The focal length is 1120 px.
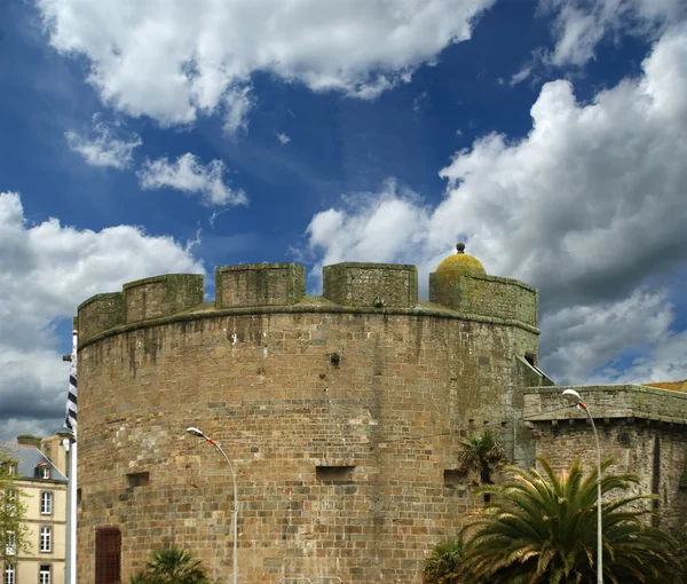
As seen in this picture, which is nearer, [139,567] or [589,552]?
[589,552]

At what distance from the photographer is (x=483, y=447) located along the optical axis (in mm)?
27984

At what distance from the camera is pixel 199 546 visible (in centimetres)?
2745

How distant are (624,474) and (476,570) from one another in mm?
4497

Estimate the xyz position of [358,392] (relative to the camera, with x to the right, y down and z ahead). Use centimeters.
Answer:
(38, 248, 2770)

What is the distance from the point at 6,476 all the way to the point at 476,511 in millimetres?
20206

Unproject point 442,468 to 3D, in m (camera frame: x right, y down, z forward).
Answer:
(2.46, 4.39, 27.77)

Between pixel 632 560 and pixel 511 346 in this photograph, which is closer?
pixel 632 560

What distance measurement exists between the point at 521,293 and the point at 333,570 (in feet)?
30.3

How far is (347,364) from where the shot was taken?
27891 millimetres

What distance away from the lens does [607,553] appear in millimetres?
23578

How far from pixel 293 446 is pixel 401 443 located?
2.65m

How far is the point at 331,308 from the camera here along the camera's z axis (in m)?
28.2

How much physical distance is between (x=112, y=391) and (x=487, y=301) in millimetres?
10341

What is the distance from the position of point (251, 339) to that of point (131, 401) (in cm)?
388

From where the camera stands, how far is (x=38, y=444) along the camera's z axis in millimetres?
60844

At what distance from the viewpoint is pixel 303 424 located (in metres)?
27.4

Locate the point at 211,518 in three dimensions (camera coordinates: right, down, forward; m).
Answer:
(-3.24, 5.54, 27.44)

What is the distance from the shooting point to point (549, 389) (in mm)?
28562

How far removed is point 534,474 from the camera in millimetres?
26844

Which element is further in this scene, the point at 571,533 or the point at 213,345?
the point at 213,345
